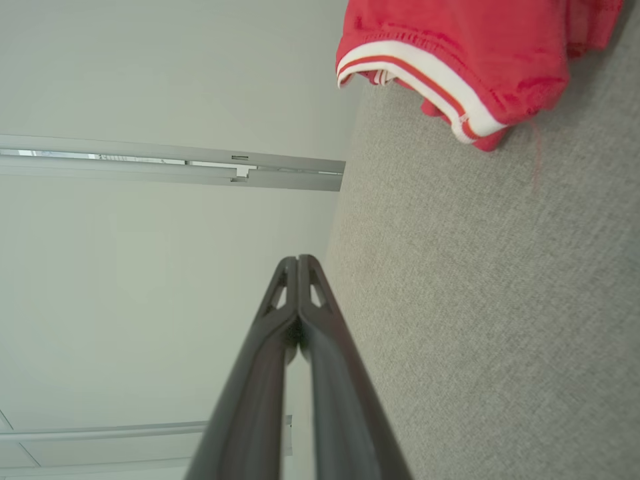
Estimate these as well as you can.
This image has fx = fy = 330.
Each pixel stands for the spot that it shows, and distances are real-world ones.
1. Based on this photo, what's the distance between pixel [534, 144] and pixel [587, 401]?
A string stretched from pixel [534, 144] to pixel [587, 401] would measure 0.108 m.
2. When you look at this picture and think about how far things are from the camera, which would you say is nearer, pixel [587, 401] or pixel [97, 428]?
Between pixel [587, 401] and pixel [97, 428], the one that comes first in depth is pixel [587, 401].
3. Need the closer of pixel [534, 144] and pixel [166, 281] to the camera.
In the comparison between pixel [534, 144] and pixel [166, 281], the closer to the camera is pixel [534, 144].
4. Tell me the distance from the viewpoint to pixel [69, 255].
The distance from the camera to pixel [69, 255] is 0.656 m.
